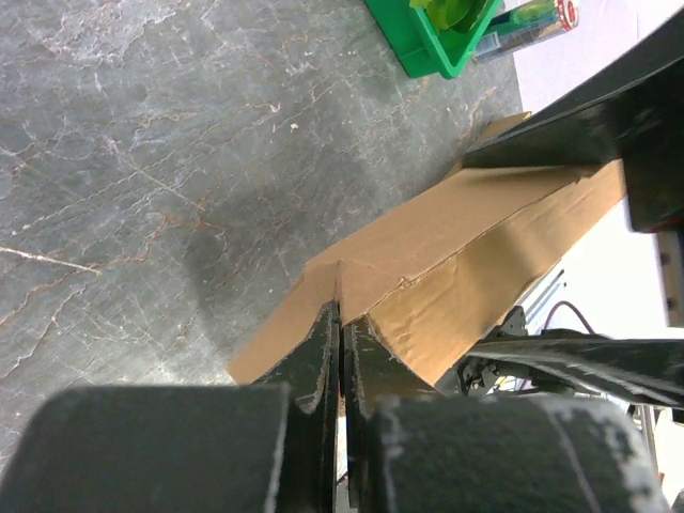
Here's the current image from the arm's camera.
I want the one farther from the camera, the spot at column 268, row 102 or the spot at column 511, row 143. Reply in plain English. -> The spot at column 268, row 102 is the more distant one.
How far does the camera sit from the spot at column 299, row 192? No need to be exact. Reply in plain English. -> Roughly 40 centimeters.
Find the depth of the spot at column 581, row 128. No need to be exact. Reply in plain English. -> It's about 18 centimeters away.
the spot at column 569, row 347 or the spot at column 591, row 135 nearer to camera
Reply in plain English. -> The spot at column 569, row 347 is closer to the camera.
